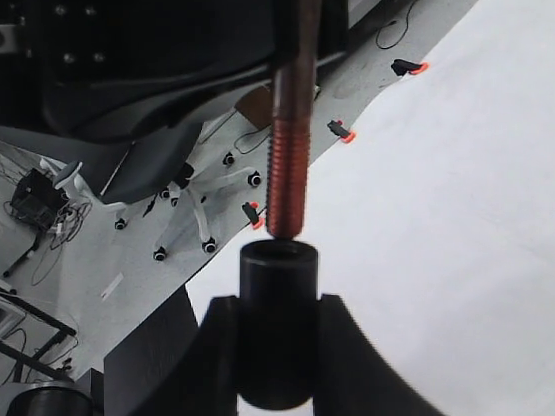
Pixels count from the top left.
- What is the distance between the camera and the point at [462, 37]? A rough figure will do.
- Estimated at 607 mm.
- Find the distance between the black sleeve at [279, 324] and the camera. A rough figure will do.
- 105 mm or so.
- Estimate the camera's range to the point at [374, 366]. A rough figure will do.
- Its depth is about 86 mm.
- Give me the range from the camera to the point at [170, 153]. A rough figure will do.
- The depth is 1811 mm.
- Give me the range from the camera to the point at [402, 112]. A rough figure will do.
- Close to 591 mm.
